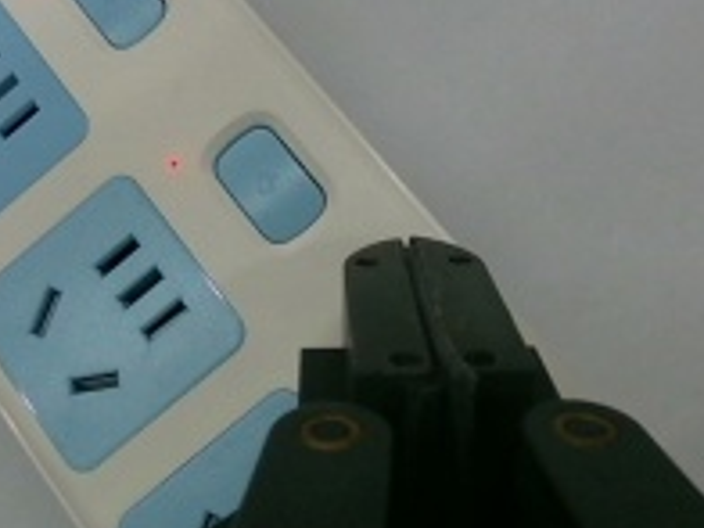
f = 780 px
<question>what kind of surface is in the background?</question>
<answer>a plain grey surface</answer>
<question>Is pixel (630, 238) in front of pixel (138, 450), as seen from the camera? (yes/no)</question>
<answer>no</answer>
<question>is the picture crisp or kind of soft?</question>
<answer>a bit soft and blurry</answer>
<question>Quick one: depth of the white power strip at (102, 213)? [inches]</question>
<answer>about 4.8 in</answer>
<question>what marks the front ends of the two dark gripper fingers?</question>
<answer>each finger has small dark round holes in it.</answer>
